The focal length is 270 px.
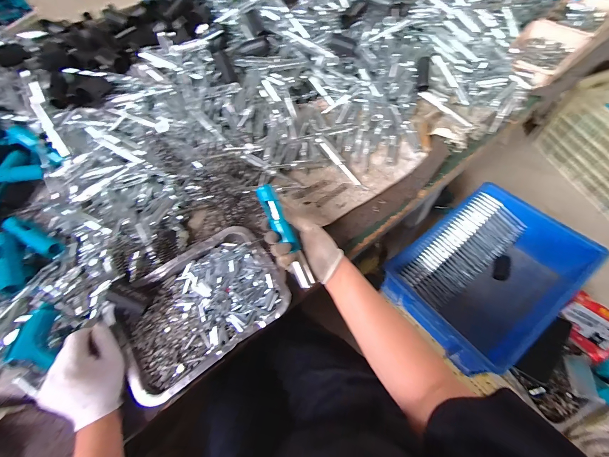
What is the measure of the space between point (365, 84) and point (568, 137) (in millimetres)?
1273

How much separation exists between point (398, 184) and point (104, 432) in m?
0.606

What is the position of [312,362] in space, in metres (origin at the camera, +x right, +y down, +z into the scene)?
(0.019, 0.303, 0.611)

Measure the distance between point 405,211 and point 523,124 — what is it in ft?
4.402

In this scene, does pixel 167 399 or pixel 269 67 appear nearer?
pixel 167 399

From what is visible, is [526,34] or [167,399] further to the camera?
[526,34]

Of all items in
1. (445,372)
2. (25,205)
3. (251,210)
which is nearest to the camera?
(445,372)

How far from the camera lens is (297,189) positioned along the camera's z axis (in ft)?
1.829

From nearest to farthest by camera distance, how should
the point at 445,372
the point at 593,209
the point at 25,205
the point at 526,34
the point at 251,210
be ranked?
the point at 445,372
the point at 251,210
the point at 25,205
the point at 526,34
the point at 593,209

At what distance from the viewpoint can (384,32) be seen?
629 millimetres

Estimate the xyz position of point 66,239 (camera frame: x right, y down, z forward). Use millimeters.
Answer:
(-464, 21, 525)

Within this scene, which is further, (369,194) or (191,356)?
(369,194)

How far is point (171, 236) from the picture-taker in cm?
51.6

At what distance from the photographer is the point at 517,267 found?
748 millimetres

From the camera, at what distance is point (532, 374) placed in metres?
0.645

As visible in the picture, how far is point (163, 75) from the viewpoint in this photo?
1.922ft

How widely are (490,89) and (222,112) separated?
635 millimetres

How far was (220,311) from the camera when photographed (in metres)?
0.433

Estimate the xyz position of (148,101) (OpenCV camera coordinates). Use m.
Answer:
(-0.318, -0.258, 0.549)

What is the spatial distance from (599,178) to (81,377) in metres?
1.877

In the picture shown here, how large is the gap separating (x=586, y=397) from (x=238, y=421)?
0.752 meters

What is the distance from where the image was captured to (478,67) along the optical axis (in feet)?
2.146

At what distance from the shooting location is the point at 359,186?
1.802 ft
